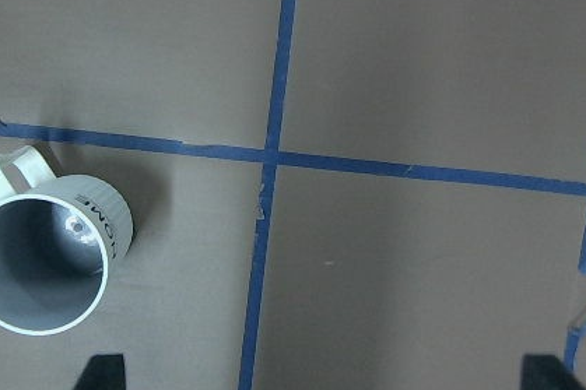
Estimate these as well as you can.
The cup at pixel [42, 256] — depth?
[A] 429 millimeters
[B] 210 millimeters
A
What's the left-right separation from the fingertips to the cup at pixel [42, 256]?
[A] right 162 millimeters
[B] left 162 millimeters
B
